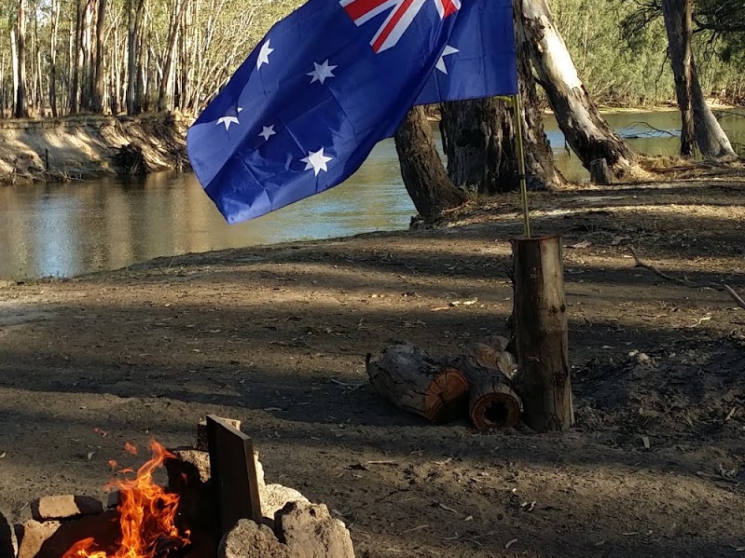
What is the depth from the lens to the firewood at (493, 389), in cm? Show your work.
Edges: (469, 355), (487, 432)
Physical size across the view ≈ 32.3 cm
Size in the image = √((487 - 469)² + (432 - 355)²) = 79 px
Focal length ≈ 1160 px
Depth = focal length × physical size / size in the image = 1160 × 32.3 / 79 = 474.3 cm
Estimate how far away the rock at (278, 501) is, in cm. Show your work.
Edges: (260, 501), (310, 501)
Physical size across the view ≈ 14.4 cm
Size in the image = 310 - 260 = 50 px
Depth = focal length × physical size / size in the image = 1160 × 14.4 / 50 = 334.1 cm
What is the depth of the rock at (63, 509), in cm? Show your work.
Edges: (31, 511), (104, 504)
Physical size across the view ≈ 20.5 cm
Size in the image = √((104 - 31)² + (511 - 504)²) = 73 px
Depth = focal length × physical size / size in the image = 1160 × 20.5 / 73 = 325.8 cm
